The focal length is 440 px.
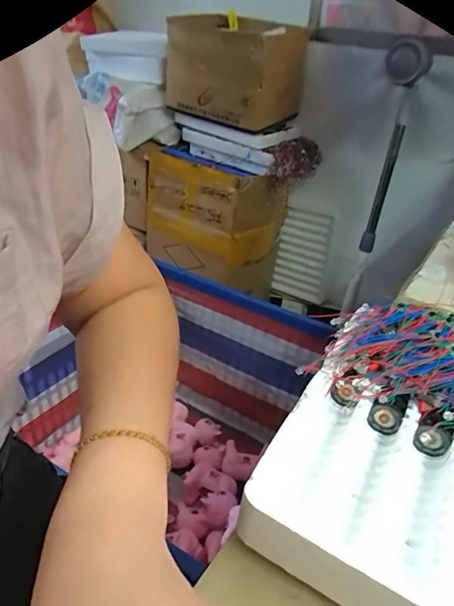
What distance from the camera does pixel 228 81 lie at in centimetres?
134.6

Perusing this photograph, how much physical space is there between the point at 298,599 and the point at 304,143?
1.513 m

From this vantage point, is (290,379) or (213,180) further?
(213,180)

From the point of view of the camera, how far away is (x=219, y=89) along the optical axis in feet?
4.468

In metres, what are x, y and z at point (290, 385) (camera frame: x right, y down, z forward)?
(0.160, 0.208, 1.118)

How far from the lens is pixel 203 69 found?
1.374 meters

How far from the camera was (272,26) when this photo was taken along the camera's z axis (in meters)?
1.336

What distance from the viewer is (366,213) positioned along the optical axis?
1.442m

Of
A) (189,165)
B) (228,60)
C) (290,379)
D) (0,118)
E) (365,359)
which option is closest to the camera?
(0,118)

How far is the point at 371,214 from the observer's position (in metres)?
1.444

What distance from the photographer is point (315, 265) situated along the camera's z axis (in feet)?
5.643

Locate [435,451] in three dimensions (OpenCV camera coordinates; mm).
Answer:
(148, 106, 314)

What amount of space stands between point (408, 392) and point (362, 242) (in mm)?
1174

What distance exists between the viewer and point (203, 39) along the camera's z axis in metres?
1.356

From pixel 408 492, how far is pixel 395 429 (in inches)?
1.95

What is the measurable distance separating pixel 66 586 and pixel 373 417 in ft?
0.807

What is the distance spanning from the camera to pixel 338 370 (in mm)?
336

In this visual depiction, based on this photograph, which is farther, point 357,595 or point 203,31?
point 203,31

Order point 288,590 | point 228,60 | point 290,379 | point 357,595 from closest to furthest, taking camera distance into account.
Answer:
point 357,595, point 288,590, point 290,379, point 228,60

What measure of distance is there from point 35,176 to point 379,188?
4.443 ft

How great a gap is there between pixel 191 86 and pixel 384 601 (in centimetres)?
146.9

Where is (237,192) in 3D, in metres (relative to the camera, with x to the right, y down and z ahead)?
(0.032, -0.328, 1.305)

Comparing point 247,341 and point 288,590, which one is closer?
point 288,590
